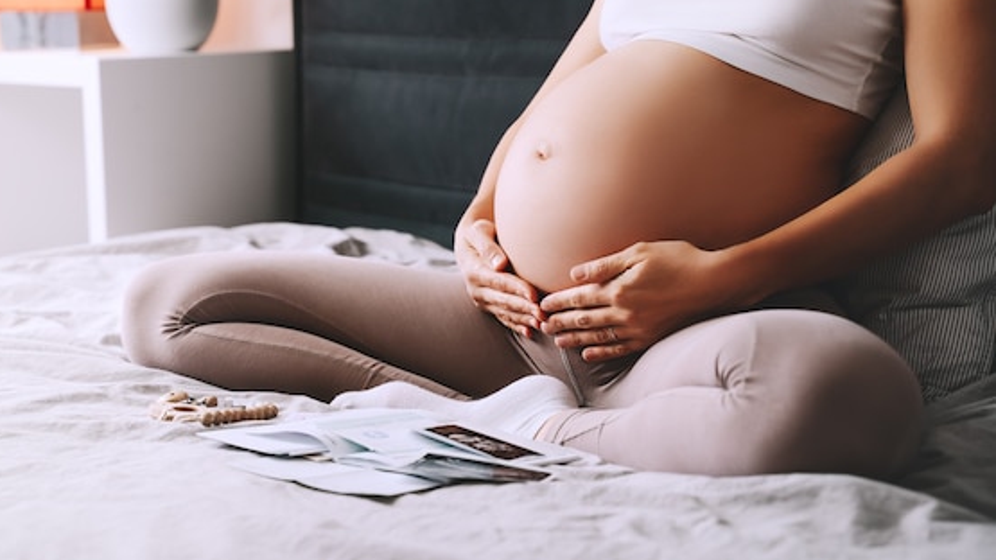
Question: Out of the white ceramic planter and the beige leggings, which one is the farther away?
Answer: the white ceramic planter

